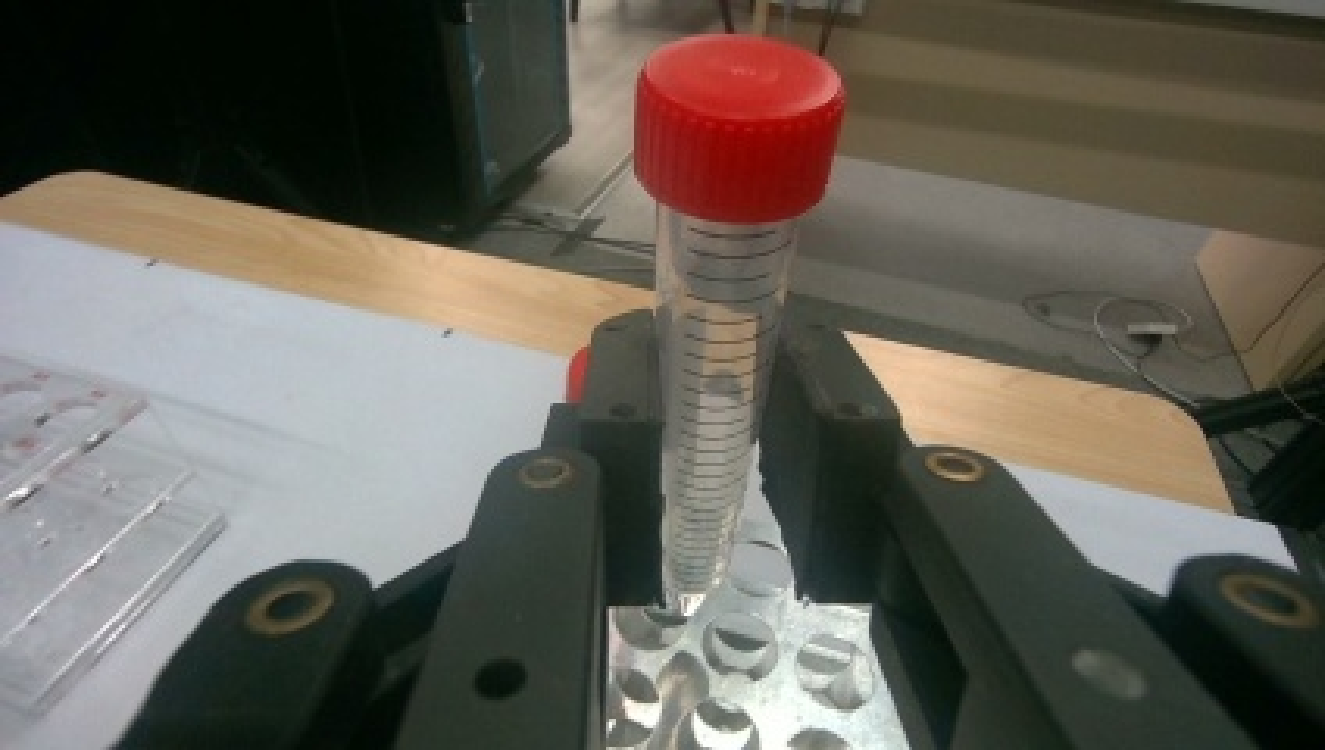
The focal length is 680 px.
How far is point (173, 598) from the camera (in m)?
0.25
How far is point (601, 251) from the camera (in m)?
1.72
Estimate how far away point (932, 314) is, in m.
1.59
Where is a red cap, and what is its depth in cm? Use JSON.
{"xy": [739, 98], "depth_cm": 5.7}
